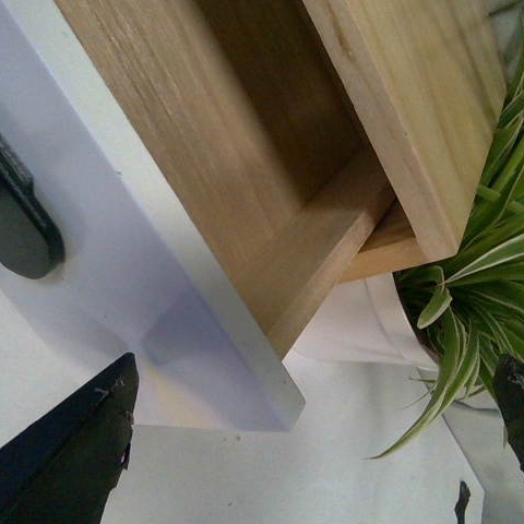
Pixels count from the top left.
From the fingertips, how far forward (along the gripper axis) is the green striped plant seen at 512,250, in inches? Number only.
3.1
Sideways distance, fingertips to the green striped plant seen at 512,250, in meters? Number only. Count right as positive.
0.089
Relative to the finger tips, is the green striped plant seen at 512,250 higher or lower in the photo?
higher
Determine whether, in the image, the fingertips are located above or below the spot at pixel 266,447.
above
